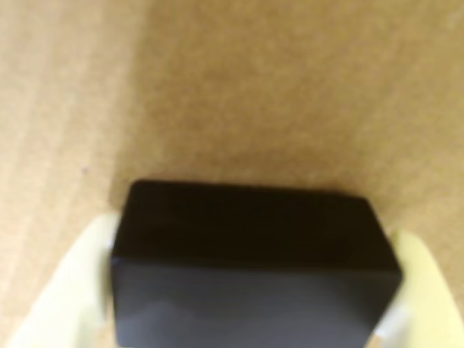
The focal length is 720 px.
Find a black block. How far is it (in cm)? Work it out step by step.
Position in the image: (221, 267)
Edges: (111, 264), (398, 264)
Size in pixels = 398 - 111 = 287 px
Real size ≈ 3.9 cm
Depth = focal length · real size / size in pixels = 720 · 3.9 / 287 = 9.8 cm
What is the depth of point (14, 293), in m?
0.122
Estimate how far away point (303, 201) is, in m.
0.109
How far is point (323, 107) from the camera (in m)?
0.105
